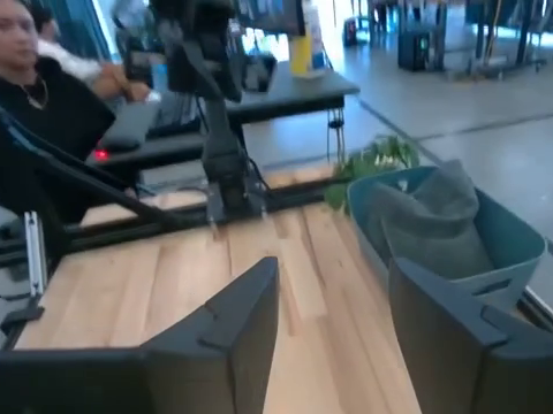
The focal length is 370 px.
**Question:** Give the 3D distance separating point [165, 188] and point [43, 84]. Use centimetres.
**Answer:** Going straight from point [165, 188] to point [43, 84] covers 49.0cm.

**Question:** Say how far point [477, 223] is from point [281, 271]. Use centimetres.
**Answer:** A string stretched from point [477, 223] to point [281, 271] would measure 32.4cm.

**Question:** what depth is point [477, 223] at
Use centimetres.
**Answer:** Relative to the camera, point [477, 223] sits at a depth of 55.0cm.

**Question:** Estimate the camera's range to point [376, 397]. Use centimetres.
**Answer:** Point [376, 397] sits 42.6cm from the camera.

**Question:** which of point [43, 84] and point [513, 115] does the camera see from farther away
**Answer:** For point [43, 84] versus point [513, 115], the deeper object is point [513, 115].

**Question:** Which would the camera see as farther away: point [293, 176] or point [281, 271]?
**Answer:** Looking at point [293, 176] and point [281, 271], the one further back is point [293, 176].

